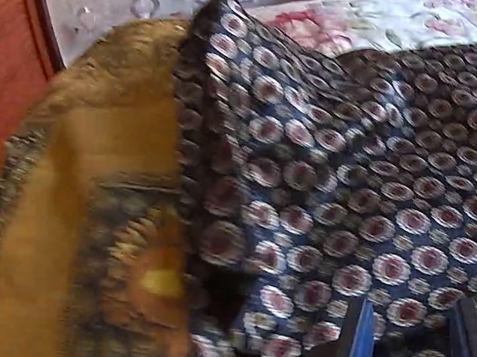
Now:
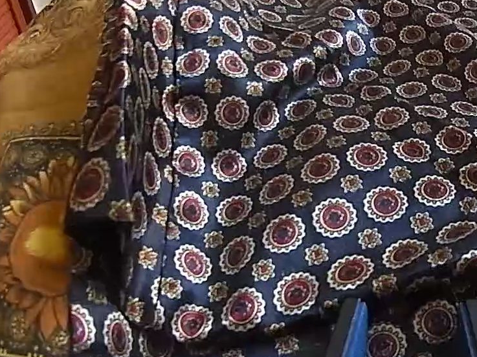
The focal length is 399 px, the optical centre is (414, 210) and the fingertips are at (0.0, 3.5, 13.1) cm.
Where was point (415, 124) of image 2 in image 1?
[448, 194]
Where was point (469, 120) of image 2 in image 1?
out of view
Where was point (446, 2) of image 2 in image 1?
[465, 74]
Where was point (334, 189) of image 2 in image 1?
[389, 246]
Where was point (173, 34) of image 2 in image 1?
[248, 102]
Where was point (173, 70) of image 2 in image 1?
[249, 135]
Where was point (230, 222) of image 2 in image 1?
[302, 268]
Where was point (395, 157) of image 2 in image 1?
[434, 222]
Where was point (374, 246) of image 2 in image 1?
[423, 292]
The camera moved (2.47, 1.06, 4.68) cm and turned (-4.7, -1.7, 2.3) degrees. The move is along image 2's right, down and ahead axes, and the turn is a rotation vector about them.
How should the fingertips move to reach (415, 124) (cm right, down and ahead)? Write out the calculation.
Match in image 1: (448, 194)
Lens distortion: small
Corrected for the turn = (448, 194) rotated by (4.7, 1.7, -2.3) degrees = (459, 159)
Disparity in x = 459 - 415 = 44 px
Pixels from centre = 459 - 414 = 45 px
Depth = (focal length × move right - pixels from centre × move ahead) / disparity = (399 × 2.47 - 45 × 4.68) / 44 = (985.53 - 210.6) / 44 = 774.93 / 44 = 17.6 cm
Right of the camera = (x - centre x) × depth / focal length = (415 - 414) × 17.6 / 399 = 0.0 cm
Down from the camera = (y - centre y) × depth / focal length = (124 - 210) × 17.6 / 399 = -3.8 cm
Offset = (right, down, depth) - fingertips = (0.0, -3.8, 17.6) - (0.0, 3.5, 13.1) = (0.0, -7.3, 4.5) cm
Is that point where the fingertips would close? no
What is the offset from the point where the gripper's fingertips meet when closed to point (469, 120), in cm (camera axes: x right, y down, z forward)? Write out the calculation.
Match in image 1: out of view, so can't triangulate
Depth ≈ 17.7 cm
Right of the camera = (x - centre x) × depth / focal length = (469 - 414) × 17.7 / 399 = 2.4 cm
Down from the camera = (y - centre y) × depth / focal length = (120 - 210) × 17.7 / 399 = -4.0 cm
Offset = (right, down, depth) - fingertips = (2.4, -4.0, 17.7) - (0.0, 3.5, 13.1) = (2.4, -7.5, 4.6) cm
Is that point where the fingertips would close? no
